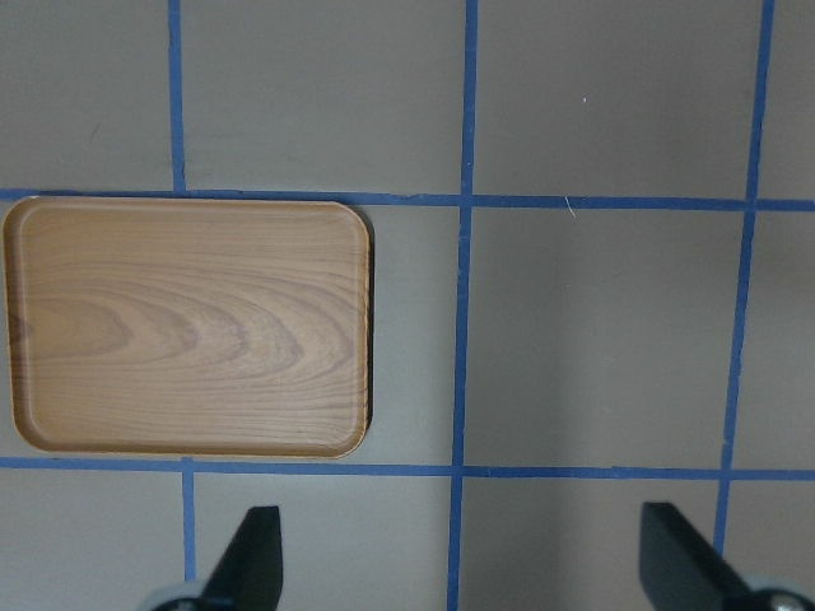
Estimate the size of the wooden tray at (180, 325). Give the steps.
True size ~ 31.3 cm
Opposite edges: (10, 323), (369, 330)
Apparent size = sqrt((369 - 10)**2 + (330 - 323)**2) = 359 px
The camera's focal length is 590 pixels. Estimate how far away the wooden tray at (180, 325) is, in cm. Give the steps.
Distance = focal length * true size / apparent size = 590 * 31.3 / 359 = 51.4 cm
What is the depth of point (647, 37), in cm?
48.6
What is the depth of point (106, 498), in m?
0.536
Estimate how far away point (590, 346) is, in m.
0.518
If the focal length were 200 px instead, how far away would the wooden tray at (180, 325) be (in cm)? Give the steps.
Distance = focal length * true size / apparent size = 200 * 31.3 / 359 = 17.4 cm
